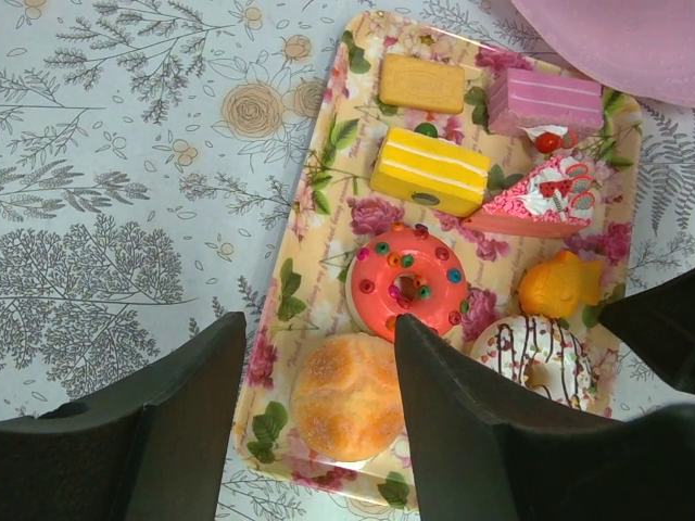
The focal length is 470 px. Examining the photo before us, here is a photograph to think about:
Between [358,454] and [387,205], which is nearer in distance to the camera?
[358,454]

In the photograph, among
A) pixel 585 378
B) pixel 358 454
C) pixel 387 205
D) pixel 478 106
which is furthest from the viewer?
pixel 478 106

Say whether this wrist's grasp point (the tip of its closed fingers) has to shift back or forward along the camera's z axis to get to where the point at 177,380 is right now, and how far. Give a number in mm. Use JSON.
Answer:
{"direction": "back", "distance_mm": 59}

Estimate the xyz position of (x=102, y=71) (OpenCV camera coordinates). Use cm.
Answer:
(-15.5, -12.0, 28.7)

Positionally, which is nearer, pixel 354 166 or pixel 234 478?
pixel 234 478

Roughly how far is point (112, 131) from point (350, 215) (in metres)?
0.155

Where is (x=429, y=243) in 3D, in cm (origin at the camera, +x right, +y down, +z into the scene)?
(4.5, -0.9, 26.0)

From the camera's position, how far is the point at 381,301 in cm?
25.1

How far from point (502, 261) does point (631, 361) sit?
10.8 cm

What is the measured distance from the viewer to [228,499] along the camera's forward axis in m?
0.250

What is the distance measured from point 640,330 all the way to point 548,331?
0.170 ft

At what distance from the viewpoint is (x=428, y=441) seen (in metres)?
0.103

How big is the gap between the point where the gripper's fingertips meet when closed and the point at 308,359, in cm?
9.8

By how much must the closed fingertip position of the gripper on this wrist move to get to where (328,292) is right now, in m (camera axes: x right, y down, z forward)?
(-0.003, -0.001, 0.130)

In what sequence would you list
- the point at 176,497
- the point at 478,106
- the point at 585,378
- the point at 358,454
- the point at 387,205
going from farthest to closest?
1. the point at 478,106
2. the point at 387,205
3. the point at 585,378
4. the point at 358,454
5. the point at 176,497

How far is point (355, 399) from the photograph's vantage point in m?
0.234

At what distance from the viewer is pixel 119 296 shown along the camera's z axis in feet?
0.860

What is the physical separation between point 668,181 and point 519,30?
152mm

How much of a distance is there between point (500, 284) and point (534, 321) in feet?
0.124

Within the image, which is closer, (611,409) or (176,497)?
(176,497)

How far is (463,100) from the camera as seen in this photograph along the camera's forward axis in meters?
0.309

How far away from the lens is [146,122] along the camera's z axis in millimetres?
285

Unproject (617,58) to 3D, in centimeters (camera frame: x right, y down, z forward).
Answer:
(19.6, -14.8, 34.7)

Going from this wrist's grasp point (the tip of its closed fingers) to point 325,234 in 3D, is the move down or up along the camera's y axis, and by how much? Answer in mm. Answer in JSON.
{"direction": "up", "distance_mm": 36}

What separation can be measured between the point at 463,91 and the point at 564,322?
0.535ft

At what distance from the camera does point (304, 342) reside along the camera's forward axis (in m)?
0.270

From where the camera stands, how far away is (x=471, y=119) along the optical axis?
1.040ft
